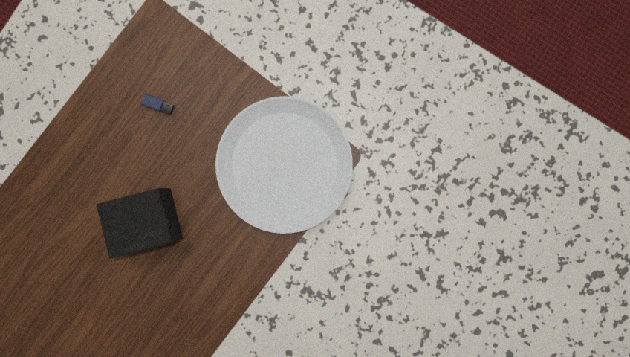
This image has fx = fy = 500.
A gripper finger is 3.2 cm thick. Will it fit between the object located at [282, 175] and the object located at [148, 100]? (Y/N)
Y

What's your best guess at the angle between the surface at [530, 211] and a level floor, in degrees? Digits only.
0

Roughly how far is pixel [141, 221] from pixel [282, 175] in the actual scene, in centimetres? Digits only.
15.8

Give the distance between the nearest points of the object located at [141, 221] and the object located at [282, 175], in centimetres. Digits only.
5.5

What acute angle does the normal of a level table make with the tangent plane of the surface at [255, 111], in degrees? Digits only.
60

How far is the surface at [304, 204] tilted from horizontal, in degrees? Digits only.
0

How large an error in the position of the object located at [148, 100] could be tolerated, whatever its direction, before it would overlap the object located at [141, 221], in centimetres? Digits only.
8.3

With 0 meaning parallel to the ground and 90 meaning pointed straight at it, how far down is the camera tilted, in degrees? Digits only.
88

